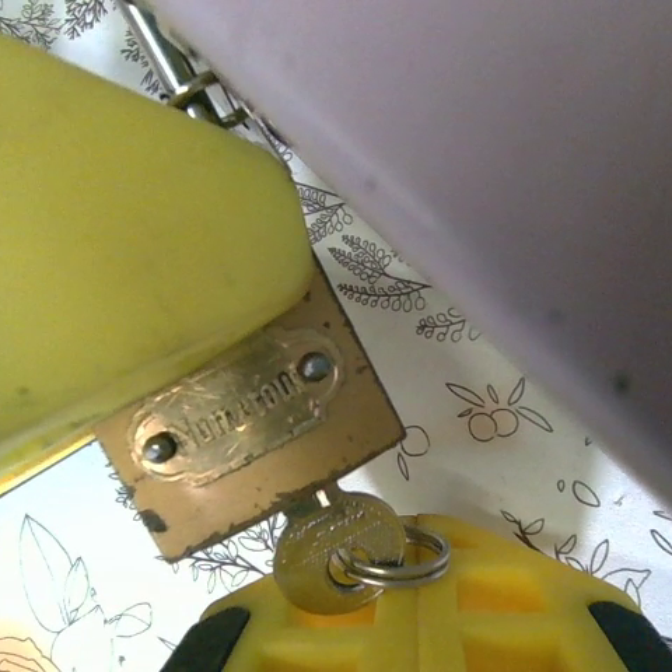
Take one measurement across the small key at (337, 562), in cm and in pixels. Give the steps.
True size ≈ 1.5 cm
Edges: (324, 614), (355, 493)
Size in the image = √((355 - 324)² + (614 - 493)²) = 125 px
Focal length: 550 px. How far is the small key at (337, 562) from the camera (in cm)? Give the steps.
Distance = focal length · true size / size in the image = 550 · 1.5 / 125 = 6.6 cm
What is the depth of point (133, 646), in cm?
11.0
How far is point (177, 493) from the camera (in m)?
0.057
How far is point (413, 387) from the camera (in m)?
0.102
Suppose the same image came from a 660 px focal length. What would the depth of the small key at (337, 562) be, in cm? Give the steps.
Distance = focal length · true size / size in the image = 660 · 1.5 / 125 = 7.9 cm
